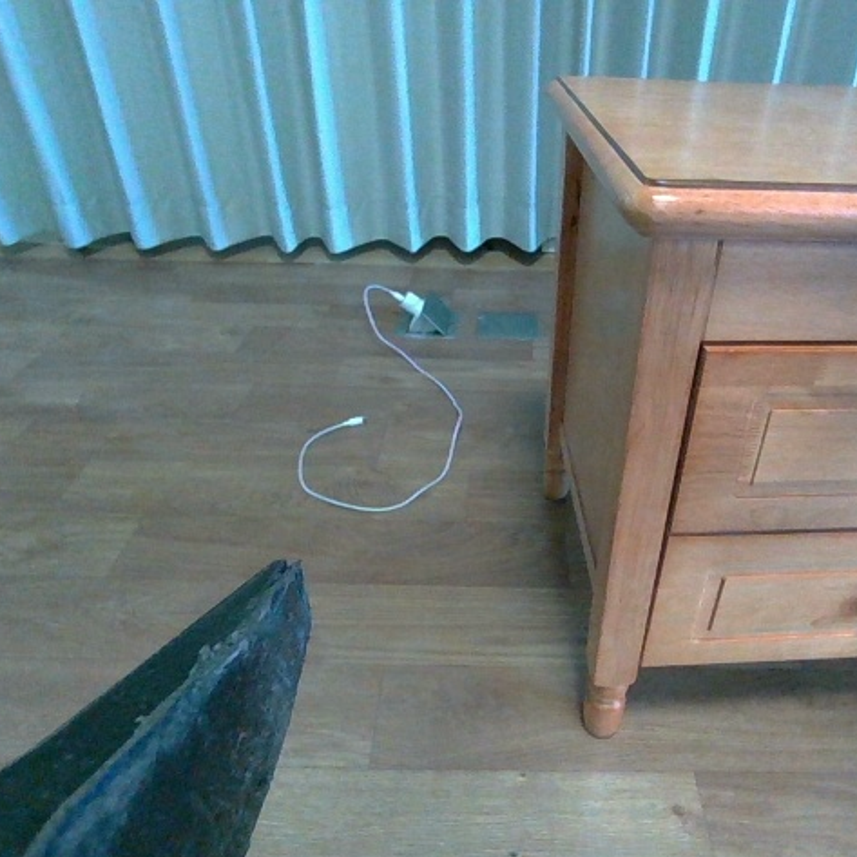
The drawer at (x=821, y=435) on the left side of the tool? (Y/N)
Answer: N
Along the gripper's pointing direction, would the drawer at (x=821, y=435) lie beyond a 0.83 m advance? (Y/N)
Answer: N
